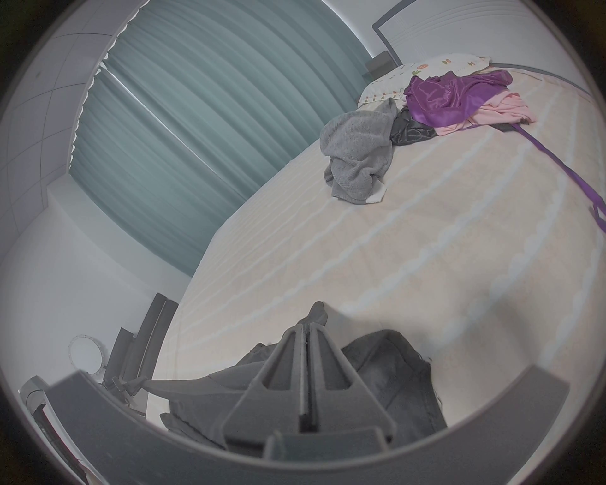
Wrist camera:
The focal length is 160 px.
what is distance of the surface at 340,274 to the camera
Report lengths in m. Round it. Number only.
0.21
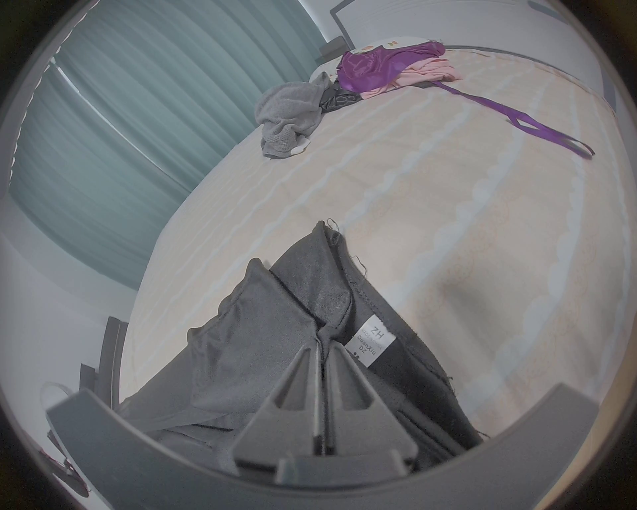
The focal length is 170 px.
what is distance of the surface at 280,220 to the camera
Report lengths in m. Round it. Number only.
0.20
